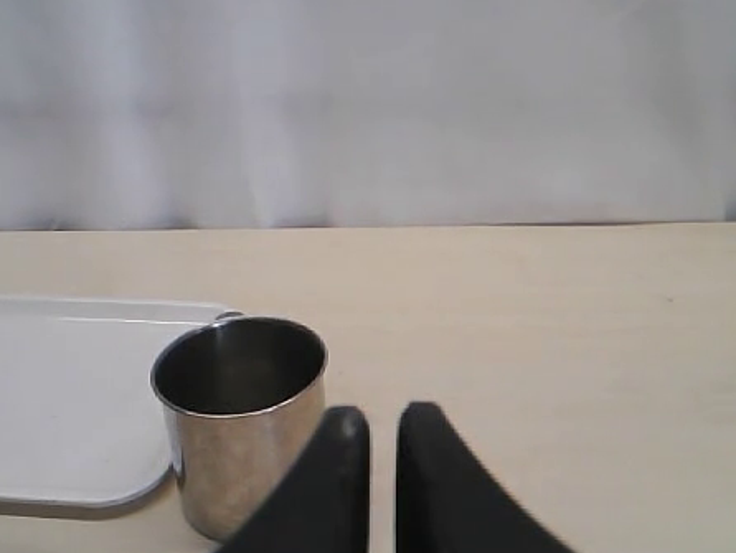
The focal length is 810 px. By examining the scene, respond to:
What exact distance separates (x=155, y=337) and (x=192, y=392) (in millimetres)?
163

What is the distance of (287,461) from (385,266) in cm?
30.0

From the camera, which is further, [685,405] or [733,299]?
[733,299]

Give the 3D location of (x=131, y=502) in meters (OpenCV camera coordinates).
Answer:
(-0.121, 0.115, 0.415)

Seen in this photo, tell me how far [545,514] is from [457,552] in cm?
34.7

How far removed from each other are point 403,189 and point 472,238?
0.242 feet

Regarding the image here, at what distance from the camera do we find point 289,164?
69.5cm

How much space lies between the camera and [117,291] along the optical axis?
0.621 m

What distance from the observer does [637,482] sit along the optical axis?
0.422 meters

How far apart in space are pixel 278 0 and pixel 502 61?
0.181 m

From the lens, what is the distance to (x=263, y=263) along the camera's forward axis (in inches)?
25.95

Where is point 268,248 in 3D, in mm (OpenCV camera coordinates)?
(-84, -24, 685)

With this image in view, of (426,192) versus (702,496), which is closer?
(702,496)

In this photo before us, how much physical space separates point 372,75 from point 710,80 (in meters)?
0.267

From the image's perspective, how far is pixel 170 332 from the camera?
1.844 feet

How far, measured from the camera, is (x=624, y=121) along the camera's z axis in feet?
2.200

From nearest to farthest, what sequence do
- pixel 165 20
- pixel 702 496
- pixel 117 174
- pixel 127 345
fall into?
pixel 702 496
pixel 127 345
pixel 165 20
pixel 117 174

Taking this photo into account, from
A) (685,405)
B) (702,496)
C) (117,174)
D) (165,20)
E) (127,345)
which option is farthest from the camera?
(117,174)

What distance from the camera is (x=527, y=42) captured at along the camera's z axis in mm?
639

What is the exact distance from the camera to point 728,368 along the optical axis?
0.513m

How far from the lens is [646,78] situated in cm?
65.3

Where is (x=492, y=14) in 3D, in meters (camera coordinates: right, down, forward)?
(0.095, -0.201, 0.628)

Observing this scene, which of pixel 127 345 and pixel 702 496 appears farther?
pixel 127 345
